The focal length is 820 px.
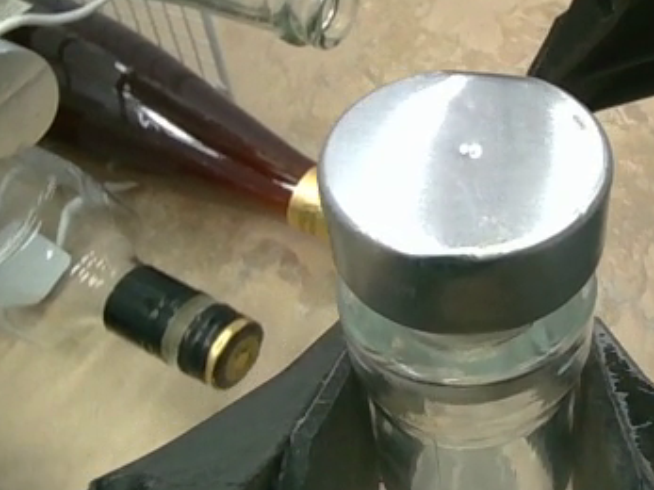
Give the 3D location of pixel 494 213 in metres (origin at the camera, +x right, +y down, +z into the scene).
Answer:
(0.017, -0.003, 0.083)

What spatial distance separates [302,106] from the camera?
47.7cm

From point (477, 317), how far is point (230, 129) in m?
0.310

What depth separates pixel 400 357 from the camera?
3.79 inches

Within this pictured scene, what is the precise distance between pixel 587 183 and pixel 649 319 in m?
0.297

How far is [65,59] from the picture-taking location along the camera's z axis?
0.413 metres

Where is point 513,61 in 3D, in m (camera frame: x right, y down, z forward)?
(0.114, -0.113, 0.485)

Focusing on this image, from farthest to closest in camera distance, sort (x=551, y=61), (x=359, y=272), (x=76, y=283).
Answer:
(x=76, y=283), (x=551, y=61), (x=359, y=272)

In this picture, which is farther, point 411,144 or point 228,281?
point 228,281

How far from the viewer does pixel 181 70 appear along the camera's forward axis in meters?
0.407

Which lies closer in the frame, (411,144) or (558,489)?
(411,144)

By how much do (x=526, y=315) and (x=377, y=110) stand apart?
2.9cm

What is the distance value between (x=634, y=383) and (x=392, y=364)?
1.23 inches

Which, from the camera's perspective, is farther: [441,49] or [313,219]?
[441,49]

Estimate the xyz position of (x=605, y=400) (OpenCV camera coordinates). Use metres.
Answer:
(0.034, 0.019, 0.095)

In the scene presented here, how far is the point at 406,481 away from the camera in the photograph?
12.3 cm

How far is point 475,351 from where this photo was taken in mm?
91

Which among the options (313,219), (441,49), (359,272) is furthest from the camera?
(441,49)

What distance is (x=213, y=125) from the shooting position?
386 millimetres

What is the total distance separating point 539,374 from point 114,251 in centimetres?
26.9

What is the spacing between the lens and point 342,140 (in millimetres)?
93

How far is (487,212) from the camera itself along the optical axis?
8.3cm

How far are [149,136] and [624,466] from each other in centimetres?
34.2
